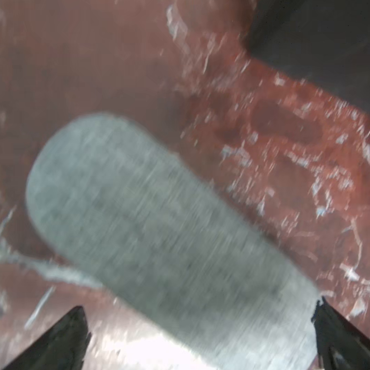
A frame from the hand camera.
### Would the gripper have to move left or right to meet the case located at [164, 241]? Format: JSON
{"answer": "left"}

### In gripper-forward terms, how far away is the case located at [164, 241] from the tips, in centimetres? A rough figure will do. Format: JSON
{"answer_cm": 4}

